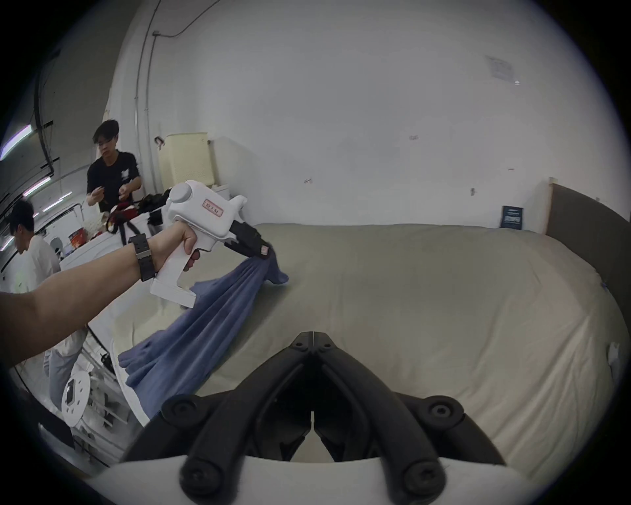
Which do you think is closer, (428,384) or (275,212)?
(428,384)

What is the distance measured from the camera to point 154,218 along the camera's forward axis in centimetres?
79.4

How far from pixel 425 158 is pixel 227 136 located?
138.4 centimetres

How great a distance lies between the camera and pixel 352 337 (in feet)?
1.157

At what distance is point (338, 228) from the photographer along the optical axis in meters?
0.975

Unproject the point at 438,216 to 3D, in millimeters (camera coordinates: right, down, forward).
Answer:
(685, -203, 883)

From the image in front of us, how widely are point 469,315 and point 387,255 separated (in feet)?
1.162

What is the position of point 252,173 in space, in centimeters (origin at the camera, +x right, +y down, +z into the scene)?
(-46.2, -58.0, 124.1)

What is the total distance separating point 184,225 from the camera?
25.1 centimetres

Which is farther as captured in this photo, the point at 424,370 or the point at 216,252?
the point at 216,252

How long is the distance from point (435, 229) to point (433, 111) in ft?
2.055

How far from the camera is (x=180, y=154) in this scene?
97.5 cm

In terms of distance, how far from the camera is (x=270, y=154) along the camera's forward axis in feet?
3.668

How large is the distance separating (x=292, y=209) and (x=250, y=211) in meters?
0.394

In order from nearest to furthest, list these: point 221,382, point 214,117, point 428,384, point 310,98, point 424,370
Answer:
point 428,384
point 424,370
point 221,382
point 310,98
point 214,117

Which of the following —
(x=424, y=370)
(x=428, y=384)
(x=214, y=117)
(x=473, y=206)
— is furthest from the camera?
(x=214, y=117)

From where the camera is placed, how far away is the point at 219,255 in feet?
2.859

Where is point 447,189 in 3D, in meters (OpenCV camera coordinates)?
(0.709, -0.339, 0.807)

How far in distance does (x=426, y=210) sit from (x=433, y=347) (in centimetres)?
83.9

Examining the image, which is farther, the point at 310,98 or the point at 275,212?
the point at 275,212

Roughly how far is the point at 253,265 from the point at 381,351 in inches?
12.44

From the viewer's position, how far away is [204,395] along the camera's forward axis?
0.805 ft

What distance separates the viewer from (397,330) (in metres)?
0.344
